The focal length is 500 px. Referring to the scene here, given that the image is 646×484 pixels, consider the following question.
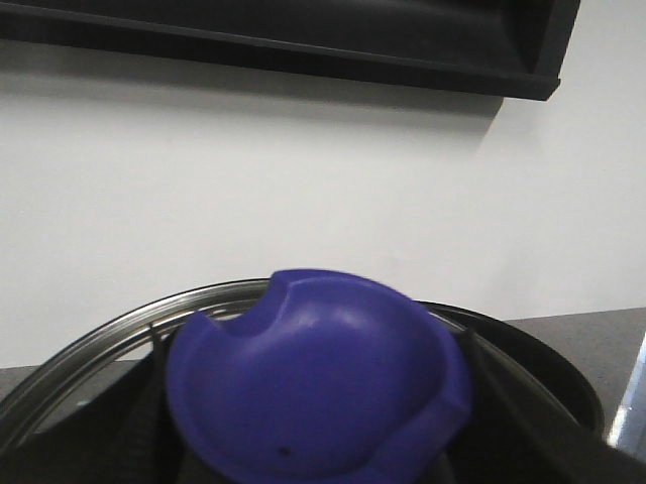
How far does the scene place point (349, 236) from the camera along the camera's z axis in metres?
0.564

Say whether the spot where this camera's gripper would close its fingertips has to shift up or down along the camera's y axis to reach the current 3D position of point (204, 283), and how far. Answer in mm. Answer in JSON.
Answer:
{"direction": "down", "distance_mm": 32}

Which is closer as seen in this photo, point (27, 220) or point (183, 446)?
point (183, 446)

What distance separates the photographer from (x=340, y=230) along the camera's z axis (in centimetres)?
55.8

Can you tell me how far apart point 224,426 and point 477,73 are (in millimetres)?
461

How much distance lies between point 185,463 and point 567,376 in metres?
0.294

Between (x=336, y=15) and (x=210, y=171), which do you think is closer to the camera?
(x=336, y=15)

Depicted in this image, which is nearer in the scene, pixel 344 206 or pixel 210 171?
pixel 210 171

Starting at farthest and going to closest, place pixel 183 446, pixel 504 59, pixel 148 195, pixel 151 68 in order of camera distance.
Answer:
1. pixel 504 59
2. pixel 148 195
3. pixel 151 68
4. pixel 183 446

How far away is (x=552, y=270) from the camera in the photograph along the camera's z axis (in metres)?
0.688

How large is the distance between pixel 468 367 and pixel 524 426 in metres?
0.024

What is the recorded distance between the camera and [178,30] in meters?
0.368

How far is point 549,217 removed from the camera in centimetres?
65.3

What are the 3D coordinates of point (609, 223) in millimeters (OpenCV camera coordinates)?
(395, 2, 694)

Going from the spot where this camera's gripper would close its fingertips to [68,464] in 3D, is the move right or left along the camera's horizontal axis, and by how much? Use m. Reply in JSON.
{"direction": "left", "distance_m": 0.032}

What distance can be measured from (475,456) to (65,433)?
0.078 metres

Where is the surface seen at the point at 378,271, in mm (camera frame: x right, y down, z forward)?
(65, 59, 592)

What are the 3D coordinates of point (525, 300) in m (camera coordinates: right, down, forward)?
(0.278, 0.109, 0.689)

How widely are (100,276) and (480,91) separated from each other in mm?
414

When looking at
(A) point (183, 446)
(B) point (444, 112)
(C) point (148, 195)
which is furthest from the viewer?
(B) point (444, 112)

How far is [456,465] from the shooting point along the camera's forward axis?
11.0 cm

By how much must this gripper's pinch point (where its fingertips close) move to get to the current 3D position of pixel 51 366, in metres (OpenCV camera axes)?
(-0.084, 0.012, 0.041)

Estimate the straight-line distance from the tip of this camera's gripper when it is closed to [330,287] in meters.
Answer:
0.018

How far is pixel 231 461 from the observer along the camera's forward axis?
0.083m

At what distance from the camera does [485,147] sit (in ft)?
1.926

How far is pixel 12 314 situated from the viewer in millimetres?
466

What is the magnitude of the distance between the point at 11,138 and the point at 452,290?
1.655 ft
